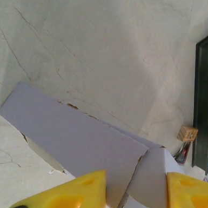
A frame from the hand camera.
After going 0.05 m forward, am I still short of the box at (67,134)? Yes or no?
no

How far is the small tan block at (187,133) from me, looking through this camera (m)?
Looks like 0.43 m.

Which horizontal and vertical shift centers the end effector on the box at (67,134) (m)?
You'd go 0.04 m to the left and 0.00 m up.

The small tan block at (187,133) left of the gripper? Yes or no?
no

